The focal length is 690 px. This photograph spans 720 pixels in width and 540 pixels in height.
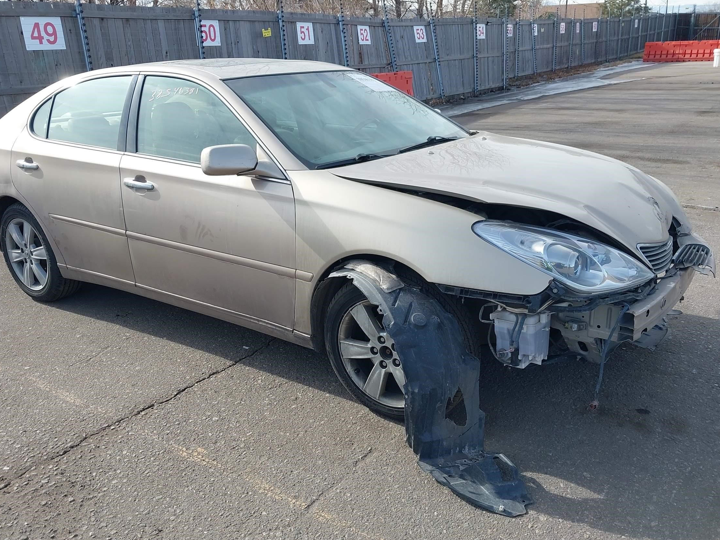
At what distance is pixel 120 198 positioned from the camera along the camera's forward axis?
4092mm

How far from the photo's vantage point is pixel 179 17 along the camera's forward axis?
12797 millimetres

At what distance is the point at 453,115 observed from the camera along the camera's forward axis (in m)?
16.7

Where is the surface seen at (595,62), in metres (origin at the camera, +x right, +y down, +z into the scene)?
(12.52, -11.02, 36.97)

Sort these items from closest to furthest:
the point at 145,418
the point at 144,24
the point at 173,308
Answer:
1. the point at 145,418
2. the point at 173,308
3. the point at 144,24

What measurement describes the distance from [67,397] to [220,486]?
1275 mm

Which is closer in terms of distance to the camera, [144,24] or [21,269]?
[21,269]

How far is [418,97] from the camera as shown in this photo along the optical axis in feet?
60.0

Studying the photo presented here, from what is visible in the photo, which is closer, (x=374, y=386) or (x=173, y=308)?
(x=374, y=386)

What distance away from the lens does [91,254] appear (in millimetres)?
4405

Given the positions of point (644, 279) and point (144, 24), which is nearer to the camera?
point (644, 279)

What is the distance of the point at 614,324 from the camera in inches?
116

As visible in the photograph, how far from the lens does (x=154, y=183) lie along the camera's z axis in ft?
12.9

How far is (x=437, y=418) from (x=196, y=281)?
1.69 m

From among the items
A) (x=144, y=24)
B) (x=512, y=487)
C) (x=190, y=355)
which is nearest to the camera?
(x=512, y=487)

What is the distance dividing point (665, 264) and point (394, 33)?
51.3 ft

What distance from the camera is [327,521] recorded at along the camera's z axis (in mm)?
2699

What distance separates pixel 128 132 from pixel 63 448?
1.92 meters

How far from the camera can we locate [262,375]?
3.86 m

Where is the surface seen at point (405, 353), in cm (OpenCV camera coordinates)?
(19, 36, 293)

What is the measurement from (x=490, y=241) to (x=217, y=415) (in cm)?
163

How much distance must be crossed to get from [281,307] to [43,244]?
216cm

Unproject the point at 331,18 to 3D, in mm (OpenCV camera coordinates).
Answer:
(-672, -5814, 15965)
